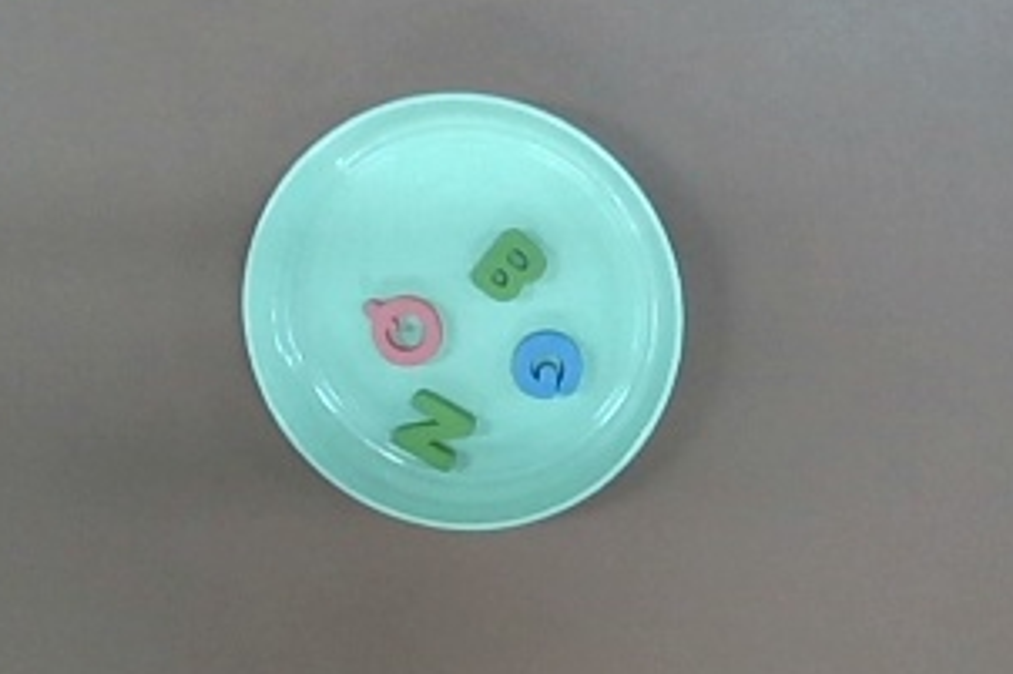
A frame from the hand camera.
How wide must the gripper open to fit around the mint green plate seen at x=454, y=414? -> approximately 19.8 cm
